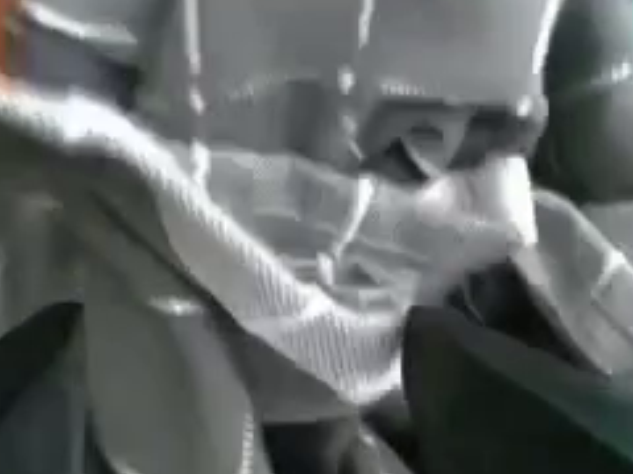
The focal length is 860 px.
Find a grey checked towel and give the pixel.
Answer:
(301, 111)

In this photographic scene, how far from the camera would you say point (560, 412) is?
80mm

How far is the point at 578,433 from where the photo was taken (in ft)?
0.255

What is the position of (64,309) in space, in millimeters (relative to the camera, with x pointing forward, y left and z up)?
(99, 30, -9)

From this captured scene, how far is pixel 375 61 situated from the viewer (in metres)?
0.122

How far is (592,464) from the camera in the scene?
0.249 ft

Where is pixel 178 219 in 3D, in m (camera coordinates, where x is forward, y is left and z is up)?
(0.108, 0.018, 0.002)

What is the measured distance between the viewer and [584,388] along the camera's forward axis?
86 mm

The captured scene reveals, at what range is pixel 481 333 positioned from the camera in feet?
0.327

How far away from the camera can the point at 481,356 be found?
9.4cm

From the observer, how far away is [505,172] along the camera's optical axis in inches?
5.11
